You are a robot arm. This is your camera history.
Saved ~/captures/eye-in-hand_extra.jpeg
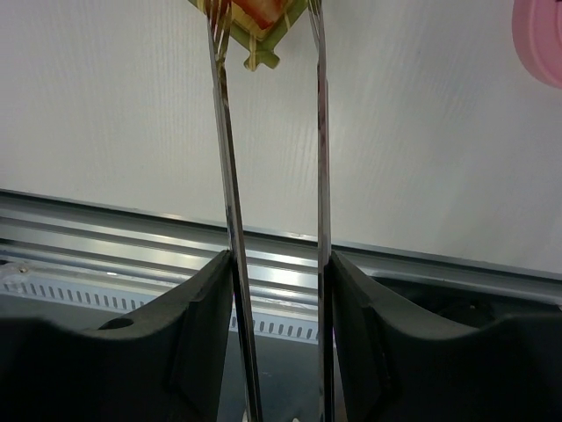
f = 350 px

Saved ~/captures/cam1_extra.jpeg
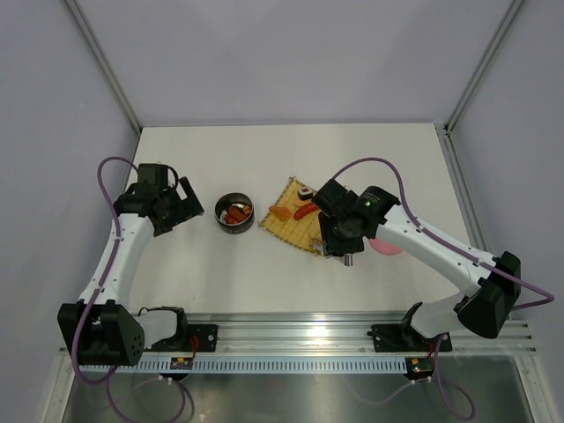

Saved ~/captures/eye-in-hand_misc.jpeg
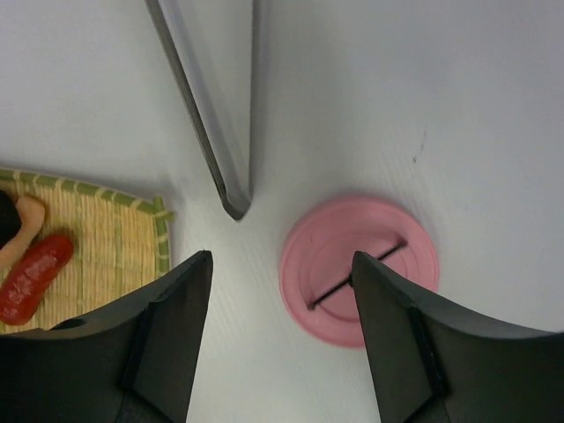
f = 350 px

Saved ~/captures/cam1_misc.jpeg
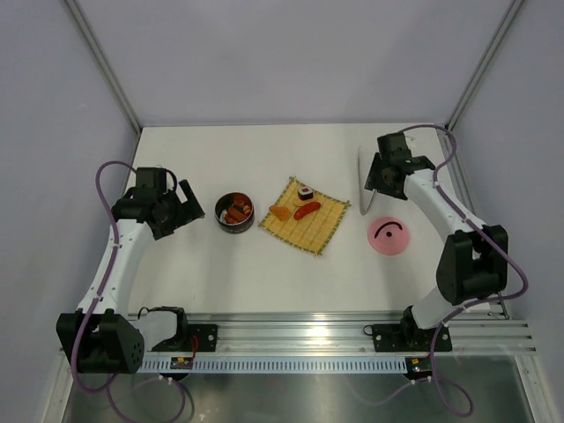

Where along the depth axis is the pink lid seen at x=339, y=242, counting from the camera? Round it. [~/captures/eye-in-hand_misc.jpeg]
10 in.

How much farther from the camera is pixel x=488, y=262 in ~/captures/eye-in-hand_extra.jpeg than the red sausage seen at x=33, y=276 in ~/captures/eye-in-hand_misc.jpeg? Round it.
3 in.

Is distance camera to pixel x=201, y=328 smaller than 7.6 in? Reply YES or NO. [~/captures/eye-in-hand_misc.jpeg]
YES.

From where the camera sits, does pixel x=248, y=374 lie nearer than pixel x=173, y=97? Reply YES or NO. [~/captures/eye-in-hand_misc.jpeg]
NO.

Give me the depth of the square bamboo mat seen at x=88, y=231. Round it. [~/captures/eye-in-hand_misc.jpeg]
11 in.

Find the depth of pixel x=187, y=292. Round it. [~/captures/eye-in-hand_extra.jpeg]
4 in.

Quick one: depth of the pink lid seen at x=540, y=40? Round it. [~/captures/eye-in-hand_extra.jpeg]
9 in.

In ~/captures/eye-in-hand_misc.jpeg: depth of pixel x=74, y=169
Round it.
11 in.

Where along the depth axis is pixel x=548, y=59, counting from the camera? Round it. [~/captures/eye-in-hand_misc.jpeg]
9 in.

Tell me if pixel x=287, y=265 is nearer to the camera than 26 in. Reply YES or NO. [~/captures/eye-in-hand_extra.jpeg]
YES.

